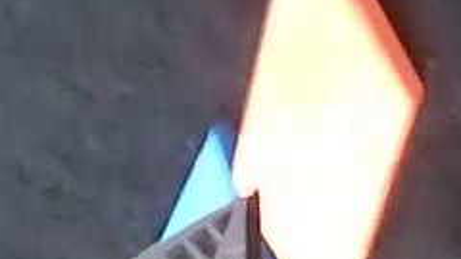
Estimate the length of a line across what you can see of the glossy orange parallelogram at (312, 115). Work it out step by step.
Real size ~ 2.7 cm
Endpoints: (244, 100), (409, 136)
Apparent size = sqrt((409 - 244)**2 + (136 - 100)**2) = 169 px
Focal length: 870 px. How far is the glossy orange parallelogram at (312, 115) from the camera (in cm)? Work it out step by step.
Distance from the camera = focal length * real size / apparent size = 870 * 2.7 / 169 = 13.9 cm
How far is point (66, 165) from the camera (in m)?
0.16
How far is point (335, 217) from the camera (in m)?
0.14
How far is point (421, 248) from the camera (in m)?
0.14
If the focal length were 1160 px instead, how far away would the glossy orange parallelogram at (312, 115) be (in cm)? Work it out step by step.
Distance from the camera = focal length * real size / apparent size = 1160 * 2.7 / 169 = 18.5 cm
